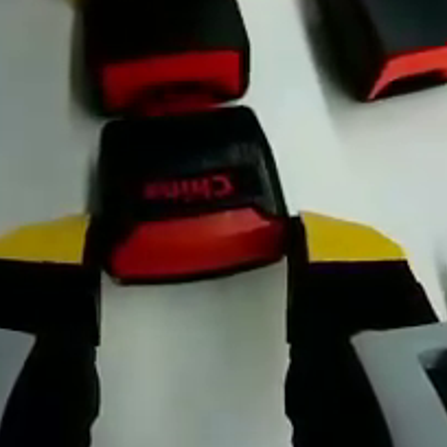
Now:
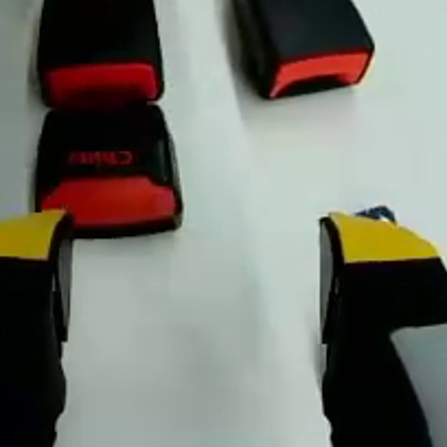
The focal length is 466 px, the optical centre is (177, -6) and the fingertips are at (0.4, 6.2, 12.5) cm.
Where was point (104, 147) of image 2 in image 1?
[191, 175]
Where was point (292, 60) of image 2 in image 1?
[399, 54]
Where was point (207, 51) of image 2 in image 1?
[281, 42]
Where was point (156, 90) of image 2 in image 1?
[240, 85]
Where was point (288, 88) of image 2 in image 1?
[388, 88]
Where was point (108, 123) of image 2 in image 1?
[188, 138]
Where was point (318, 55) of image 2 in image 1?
[428, 48]
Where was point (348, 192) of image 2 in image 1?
out of view
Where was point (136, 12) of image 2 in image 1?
out of view
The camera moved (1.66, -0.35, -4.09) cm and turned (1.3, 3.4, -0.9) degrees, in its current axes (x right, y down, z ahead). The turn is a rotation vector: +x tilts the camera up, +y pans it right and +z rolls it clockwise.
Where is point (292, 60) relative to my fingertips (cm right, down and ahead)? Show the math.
Same point in image 1: (399, 54)
Lens distortion: too large to triangulate
Estimated depth ≈ 18.1 cm
Right of the camera = (x - centre x) · depth / focal length = (292 - 177) · 18.1 / 466 = 4.5 cm
Down from the camera = (y - centre y) · depth / focal length = (60 - (-6)) · 18.1 / 466 = 2.6 cm
Offset = (right, down, depth) - fingertips = (4.5, 2.6, 18.1) - (0.4, 6.2, 12.5) = (4.1, -3.6, 5.6) cm
Between the fingers? no
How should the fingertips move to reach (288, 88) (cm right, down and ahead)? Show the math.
Same point in image 1: (388, 88)
Lens distortion: too large to triangulate
Estimated depth ≈ 19.2 cm
Right of the camera ≈ 4.7 cm
Down from the camera ≈ 4.0 cm
Offset = (right, down, depth) - fingertips = (4.7, 4.0, 19.2) - (0.4, 6.2, 12.5) = (4.3, -2.2, 6.7) cm
Between the fingers? no
